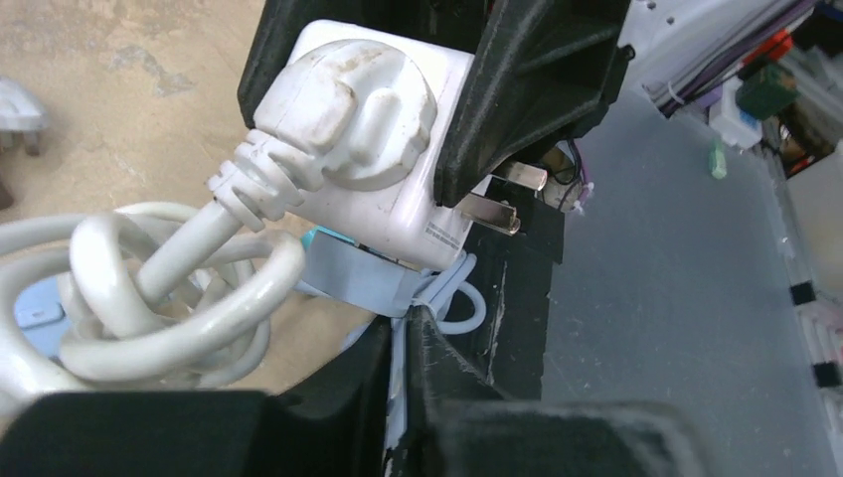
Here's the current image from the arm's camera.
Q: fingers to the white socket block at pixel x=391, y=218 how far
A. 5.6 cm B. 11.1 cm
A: A
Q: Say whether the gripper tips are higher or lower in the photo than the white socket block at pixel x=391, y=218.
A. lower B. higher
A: A
